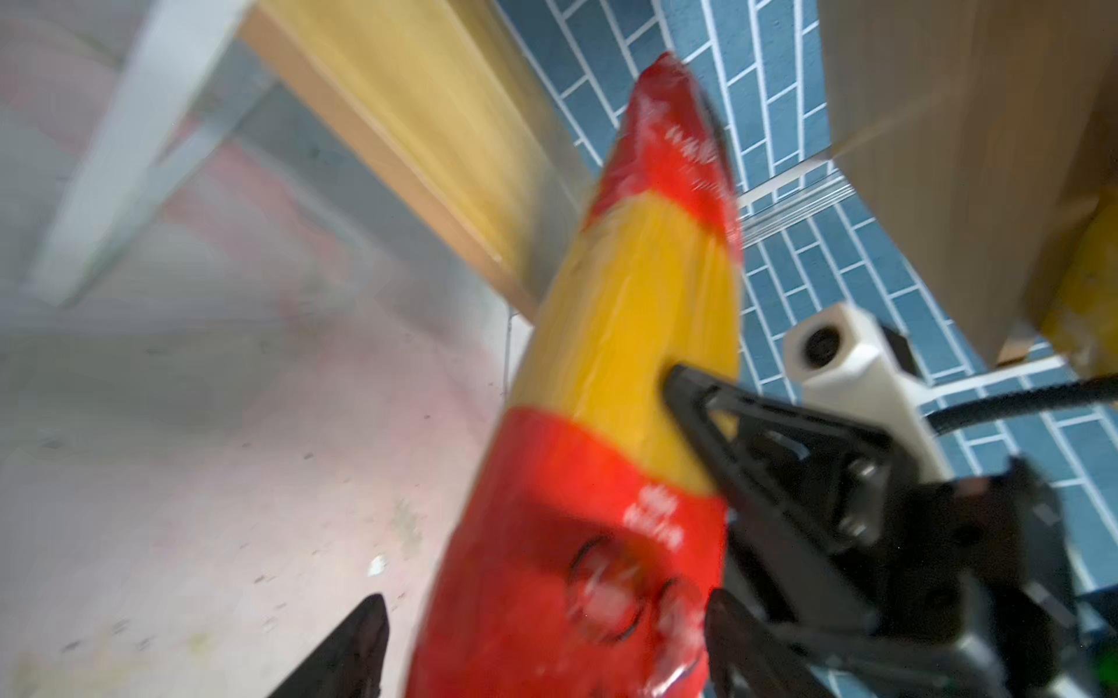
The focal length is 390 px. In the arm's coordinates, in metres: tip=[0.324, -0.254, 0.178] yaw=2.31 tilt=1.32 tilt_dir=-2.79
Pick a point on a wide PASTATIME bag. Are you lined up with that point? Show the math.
Wide PASTATIME bag: at (580, 573)
Going straight down, the gripper lands at: (547, 595)
Gap right in the image ≈ -0.005 m (measured in the arm's xy plane; from this camera angle, the point appears right of the landing spot)
Gap up in the image ≈ 0.002 m
Image right, in the arm's axes = (cos(yaw), sin(yaw)) = (cos(2.31), sin(2.31)) = (-0.674, 0.739)
Image up, in the arm's axes = (-sin(yaw), cos(yaw)) = (-0.739, -0.674)
Move = gap right × image right + gap up × image up = -0.005 × (-0.674, 0.739) + 0.002 × (-0.739, -0.674) = (0.002, -0.005) m
Goal = tip + move = (0.324, -0.254) + (0.002, -0.005) = (0.326, -0.259) m
Length of the move = √(0.002² + (-0.005)²) = 0.005 m
Lined up (within 0.02 m)? 0.005 < 0.02, so yes
